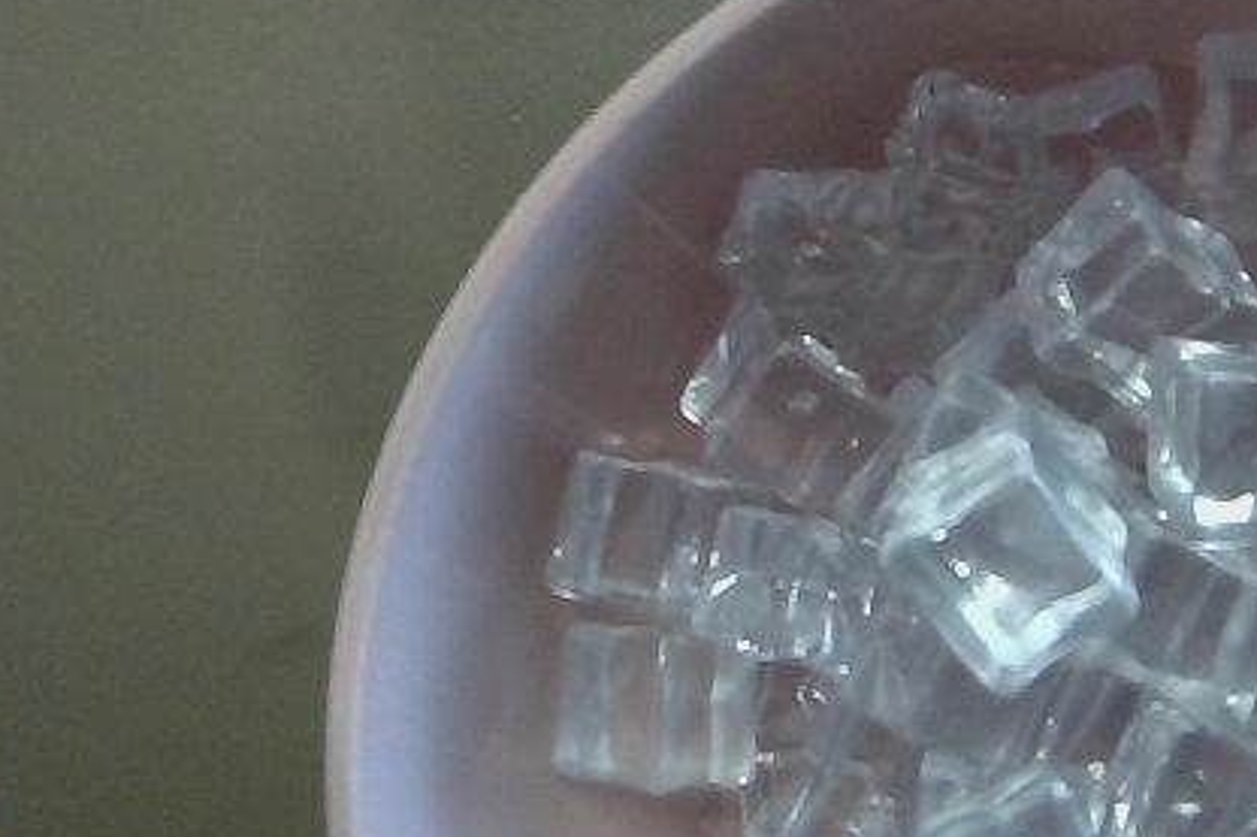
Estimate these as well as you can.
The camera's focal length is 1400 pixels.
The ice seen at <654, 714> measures 2.8 centimetres across.
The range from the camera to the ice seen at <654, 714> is 20.0 centimetres.
